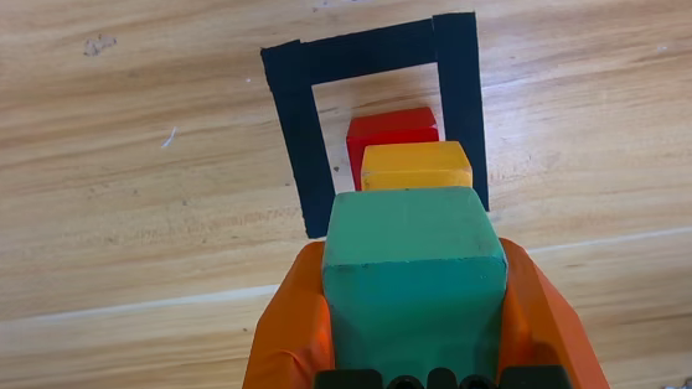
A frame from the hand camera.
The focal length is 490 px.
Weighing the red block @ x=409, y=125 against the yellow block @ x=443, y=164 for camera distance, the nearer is the yellow block.
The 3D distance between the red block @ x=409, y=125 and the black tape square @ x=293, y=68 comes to 64mm.
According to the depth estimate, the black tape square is 236mm from the camera.
